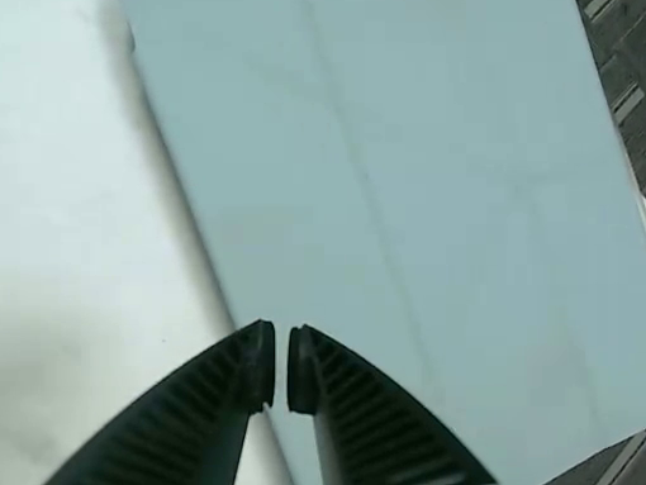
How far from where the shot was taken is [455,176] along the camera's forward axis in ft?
0.801

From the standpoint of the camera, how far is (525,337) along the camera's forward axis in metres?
0.251

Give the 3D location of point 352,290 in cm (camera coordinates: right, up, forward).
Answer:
(1.2, -1.9, 23.1)

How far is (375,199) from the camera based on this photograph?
0.235m

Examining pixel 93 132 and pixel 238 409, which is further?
pixel 93 132

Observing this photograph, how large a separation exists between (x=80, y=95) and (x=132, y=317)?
0.084m

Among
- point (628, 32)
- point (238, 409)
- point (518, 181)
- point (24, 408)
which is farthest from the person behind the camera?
point (628, 32)

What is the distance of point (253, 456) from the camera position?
0.740 ft

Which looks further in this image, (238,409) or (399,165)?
(399,165)

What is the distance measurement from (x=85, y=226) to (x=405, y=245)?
0.411 feet

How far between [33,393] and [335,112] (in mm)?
156

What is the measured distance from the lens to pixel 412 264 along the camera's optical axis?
239 millimetres

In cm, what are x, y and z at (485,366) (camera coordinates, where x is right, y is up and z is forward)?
(6.9, -5.2, 24.5)

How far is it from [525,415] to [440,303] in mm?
63

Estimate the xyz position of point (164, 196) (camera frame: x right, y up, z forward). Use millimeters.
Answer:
(-60, 17, 217)

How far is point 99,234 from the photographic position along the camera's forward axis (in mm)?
211

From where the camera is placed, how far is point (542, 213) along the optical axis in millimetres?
254

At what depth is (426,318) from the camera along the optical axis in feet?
0.784

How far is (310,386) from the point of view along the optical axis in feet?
0.389

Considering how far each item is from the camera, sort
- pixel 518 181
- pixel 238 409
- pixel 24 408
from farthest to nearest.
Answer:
pixel 518 181 → pixel 24 408 → pixel 238 409

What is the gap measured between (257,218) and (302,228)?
18mm

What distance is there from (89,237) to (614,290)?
0.224m
